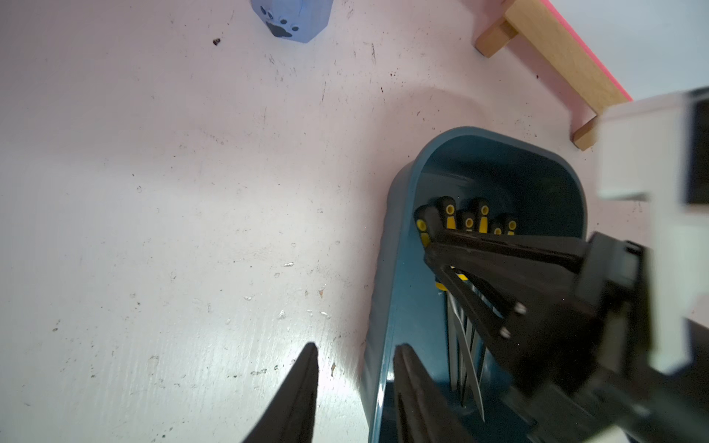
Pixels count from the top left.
Tool tip moves 5 in along its heading. Still short of the wooden easel seen at (556, 50) afterwards? Yes or no?
yes
Looking through the wrist camera, do I go up or down to face the wooden easel seen at (556, 50) head-on?
up
How far laterally do the gripper fingers have to travel to be aligned with the wooden easel seen at (556, 50)?
right 6.5 in
